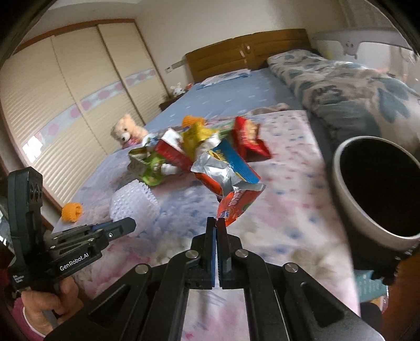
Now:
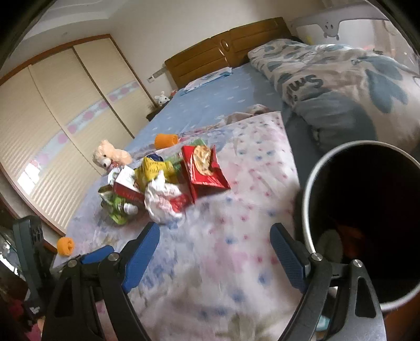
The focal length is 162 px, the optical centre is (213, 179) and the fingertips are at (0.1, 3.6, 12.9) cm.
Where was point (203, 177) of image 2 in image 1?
[251, 145]
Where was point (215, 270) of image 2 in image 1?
[269, 215]
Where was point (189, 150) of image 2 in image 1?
[241, 121]
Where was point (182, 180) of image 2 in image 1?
[229, 146]
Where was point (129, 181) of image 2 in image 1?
[173, 142]
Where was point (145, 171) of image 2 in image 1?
[195, 133]
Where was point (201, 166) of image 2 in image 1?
[249, 136]
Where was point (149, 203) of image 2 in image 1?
[199, 161]
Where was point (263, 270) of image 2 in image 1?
[312, 213]
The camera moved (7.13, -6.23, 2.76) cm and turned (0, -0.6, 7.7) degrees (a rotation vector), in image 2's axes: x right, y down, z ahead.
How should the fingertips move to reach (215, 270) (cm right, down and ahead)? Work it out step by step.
Same point in image 1: (269, 215)
Lens distortion: too large to triangulate
Depth: about 15.1 cm
Right of the camera: about 0.2 cm
Down from the camera: about 9.5 cm
From the fingertips = (right, down, depth) - fingertips = (0.2, 9.5, 15.1) - (0.1, 3.6, 12.9) = (0.1, 5.9, 2.2) cm
Between the fingers? no
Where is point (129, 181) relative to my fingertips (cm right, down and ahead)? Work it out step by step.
Same point in image 1: (173, 142)
Lens distortion: too large to triangulate
Depth: about 26.0 cm
Right of the camera: about -14.9 cm
Down from the camera: about 0.2 cm
From the fingertips = (right, down, depth) - fingertips = (-14.9, 0.2, 26.0) - (0.1, 3.6, 12.9) = (-15.0, -3.4, 13.1) cm
Between the fingers? no
